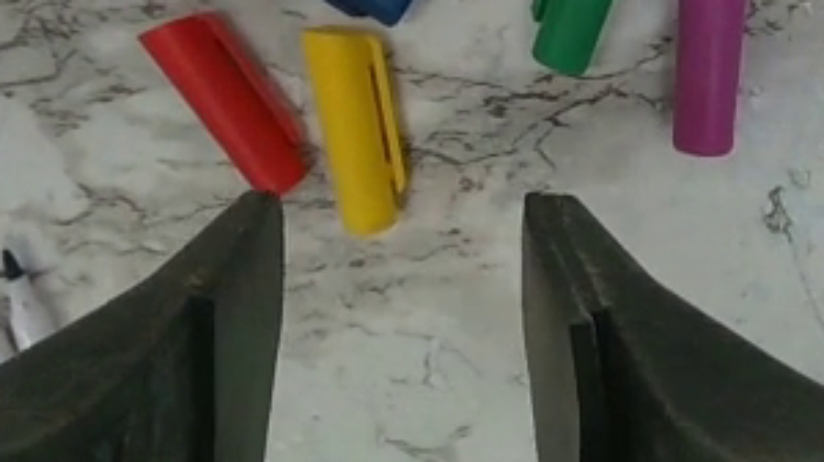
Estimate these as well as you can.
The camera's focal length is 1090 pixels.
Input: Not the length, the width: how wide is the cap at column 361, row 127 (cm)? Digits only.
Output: 1.6
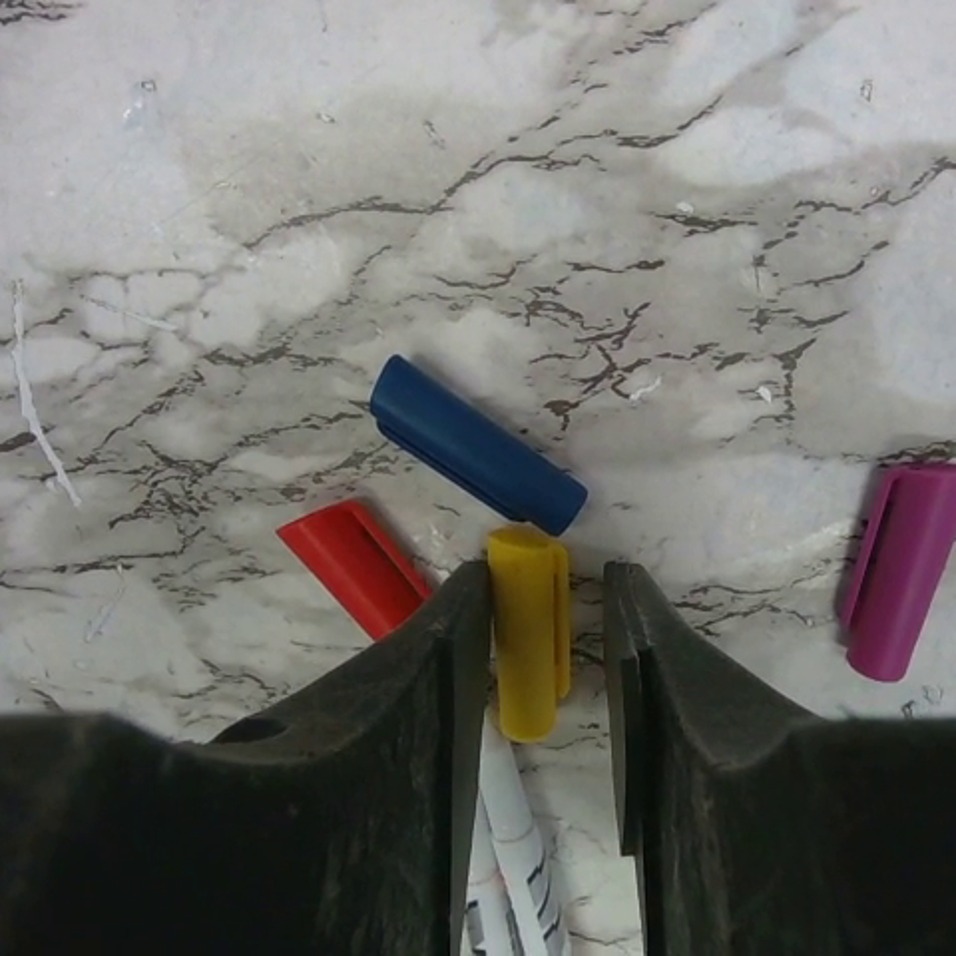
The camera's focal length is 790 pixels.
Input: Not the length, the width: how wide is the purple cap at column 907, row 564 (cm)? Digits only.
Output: 1.5
